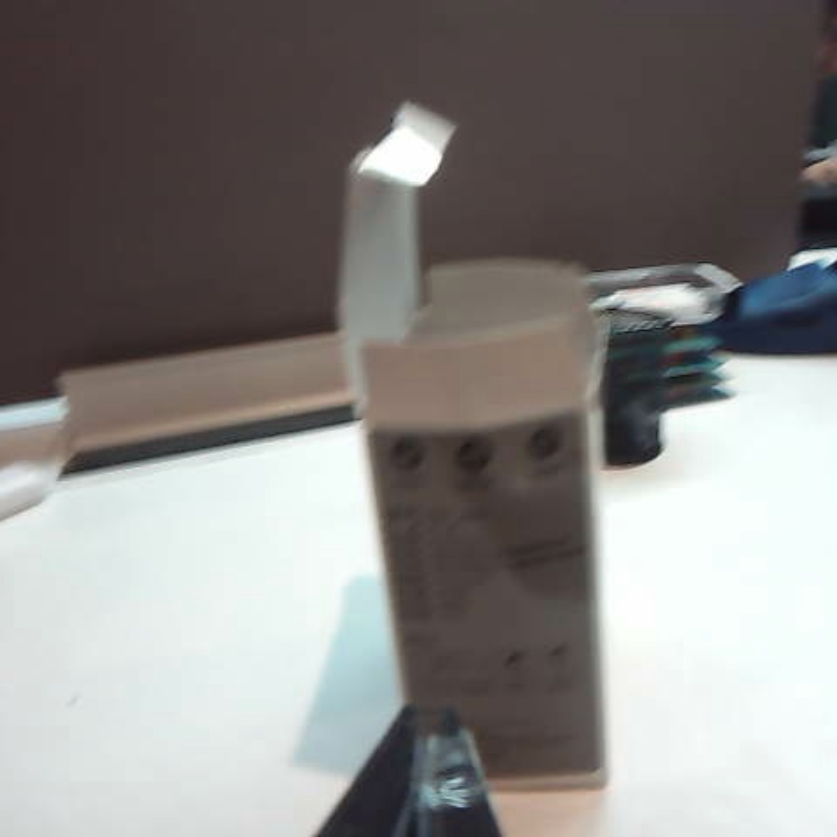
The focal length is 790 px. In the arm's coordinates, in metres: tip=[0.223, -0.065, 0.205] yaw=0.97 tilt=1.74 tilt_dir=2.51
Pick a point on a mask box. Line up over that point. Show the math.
Mask box: pixel (485, 574)
Going straight down, the gripper lands: below the image
Error right in the image ≈ -0.005 m
Error up in the image ≈ 0.168 m
Image right, in the arm's axes = (cos(yaw), sin(yaw)) = (cos(0.97), sin(0.97)) = (0.565, 0.825)
Image up, in the arm's axes = (-sin(yaw), cos(yaw)) = (-0.825, 0.565)
Move = error right × image right + error up × image up = -0.005 × (0.565, 0.825) + 0.168 × (-0.825, 0.565) = (-0.141, 0.091) m
Target = tip + move = (0.223, -0.065) + (-0.141, 0.091) = (0.082, 0.026) m
Distance to move = √((-0.141)² + 0.091²) = 0.168 m
Already lined up (within 0.02 m)? 0.168 ≥ 0.02, so no
